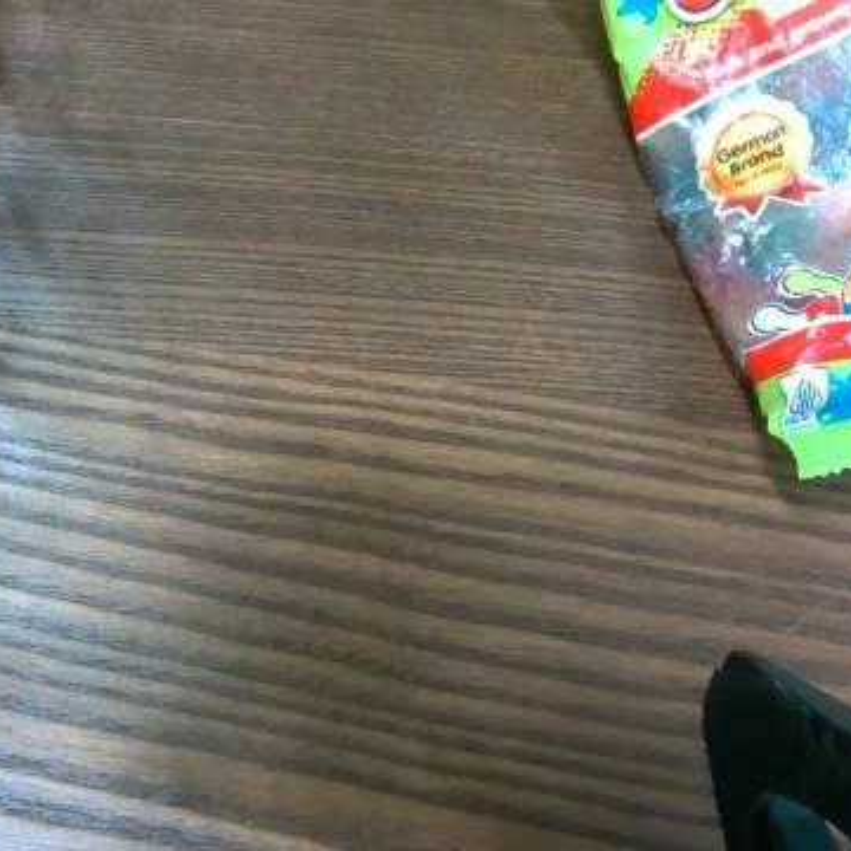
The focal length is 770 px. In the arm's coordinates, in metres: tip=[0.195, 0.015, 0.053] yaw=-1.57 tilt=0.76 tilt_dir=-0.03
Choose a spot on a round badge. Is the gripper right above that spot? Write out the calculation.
Round badge: pixel (752, 161)
Where the gripper would land: (301, 687)
Offset right in the image ~ 0.103 m
Offset up in the image ~ 0.117 m
Image right, in the arm's axes = (cos(yaw), sin(yaw)) = (cos(-1.57), sin(-1.57)) = (0.001, -1.000)
Image up, in the arm's axes = (-sin(yaw), cos(yaw)) = (1.000, 0.001)
Move = offset right * image right + offset up * image up = 0.103 * (0.001, -1.000) + 0.117 * (1.000, 0.001) = (0.117, -0.103) m
New position = tip + move = (0.195, 0.015) + (0.117, -0.103) = (0.312, -0.088) m
Length of the move = sqrt(0.117**2 + (-0.103)**2) = 0.156 m
Lined up (within 0.02 m)? 0.156 >= 0.02, so no
